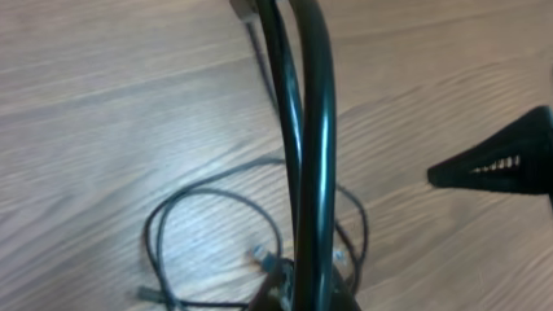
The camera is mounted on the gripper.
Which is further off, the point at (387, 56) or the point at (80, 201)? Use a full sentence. Out of the point at (387, 56) and the point at (80, 201), the one further from the camera is the point at (387, 56).
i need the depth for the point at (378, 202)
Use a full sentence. The point at (378, 202) has a depth from the camera of 20.3in.
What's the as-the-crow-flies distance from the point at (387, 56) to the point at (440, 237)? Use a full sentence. The segment joining the point at (387, 56) and the point at (440, 237) has a length of 10.1in.
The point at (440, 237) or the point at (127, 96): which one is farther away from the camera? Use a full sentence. Comparing how far the point at (440, 237) and the point at (127, 96) are from the camera, the farther is the point at (440, 237).
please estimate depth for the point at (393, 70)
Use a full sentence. Seen from the camera, the point at (393, 70) lies at a depth of 22.6in.
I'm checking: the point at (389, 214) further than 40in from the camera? No
